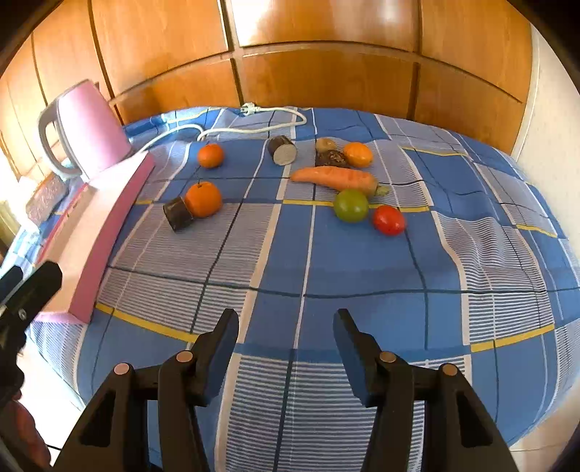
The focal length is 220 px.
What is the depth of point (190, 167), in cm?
29.2
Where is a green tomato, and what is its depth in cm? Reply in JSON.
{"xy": [351, 203], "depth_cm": 18.9}
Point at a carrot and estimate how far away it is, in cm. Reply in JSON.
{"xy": [339, 179], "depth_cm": 21.8}
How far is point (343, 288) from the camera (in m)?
0.160
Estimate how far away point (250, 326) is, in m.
0.145
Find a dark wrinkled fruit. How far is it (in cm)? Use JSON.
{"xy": [329, 158], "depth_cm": 24.4}
